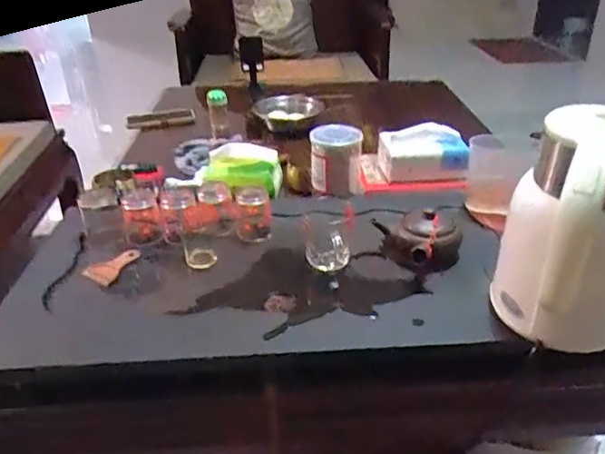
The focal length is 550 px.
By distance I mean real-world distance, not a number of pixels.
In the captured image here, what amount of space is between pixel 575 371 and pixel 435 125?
44.8 centimetres

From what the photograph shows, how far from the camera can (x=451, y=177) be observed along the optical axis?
925mm

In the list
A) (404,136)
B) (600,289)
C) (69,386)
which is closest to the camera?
(600,289)

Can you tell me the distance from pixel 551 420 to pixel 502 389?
0.327 ft

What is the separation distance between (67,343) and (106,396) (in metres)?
0.123

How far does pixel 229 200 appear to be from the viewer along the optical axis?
785mm

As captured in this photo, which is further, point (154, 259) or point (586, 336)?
point (154, 259)

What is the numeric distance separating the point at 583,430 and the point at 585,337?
0.179 m

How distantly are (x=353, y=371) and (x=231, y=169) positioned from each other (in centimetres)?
44.4

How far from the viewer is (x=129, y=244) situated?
2.570 feet

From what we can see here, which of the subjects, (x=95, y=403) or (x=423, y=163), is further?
(x=423, y=163)

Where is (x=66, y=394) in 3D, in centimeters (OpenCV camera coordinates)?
(-25.4, 18.1, 60.5)

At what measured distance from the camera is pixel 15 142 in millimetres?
1544

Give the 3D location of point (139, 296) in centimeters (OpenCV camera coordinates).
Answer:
(-20.2, 8.6, 68.9)

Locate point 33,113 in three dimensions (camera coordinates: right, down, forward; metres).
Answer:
(-0.694, -0.294, 1.449)

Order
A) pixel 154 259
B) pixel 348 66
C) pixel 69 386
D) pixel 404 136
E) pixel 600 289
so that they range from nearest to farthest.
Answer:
pixel 600 289 → pixel 69 386 → pixel 154 259 → pixel 404 136 → pixel 348 66

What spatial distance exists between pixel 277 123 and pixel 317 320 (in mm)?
667

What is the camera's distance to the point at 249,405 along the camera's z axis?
0.625 m

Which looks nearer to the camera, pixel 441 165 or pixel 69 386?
pixel 69 386

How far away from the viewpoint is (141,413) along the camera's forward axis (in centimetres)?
62.5

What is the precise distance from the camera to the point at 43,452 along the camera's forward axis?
63.3 cm

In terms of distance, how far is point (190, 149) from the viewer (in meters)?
1.080

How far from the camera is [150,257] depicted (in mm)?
759
